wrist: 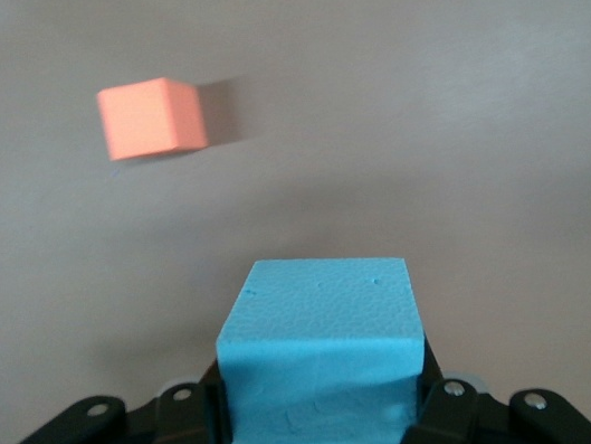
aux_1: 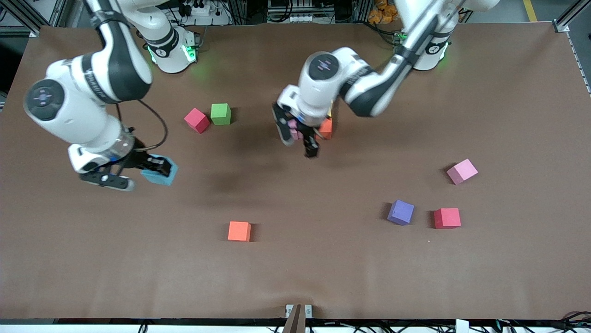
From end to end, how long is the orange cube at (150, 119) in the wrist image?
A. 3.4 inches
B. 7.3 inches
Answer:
A.
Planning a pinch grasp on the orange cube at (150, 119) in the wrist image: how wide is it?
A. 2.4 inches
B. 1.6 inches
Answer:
A.
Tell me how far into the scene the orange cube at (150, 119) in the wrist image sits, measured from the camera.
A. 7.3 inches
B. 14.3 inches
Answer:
B.
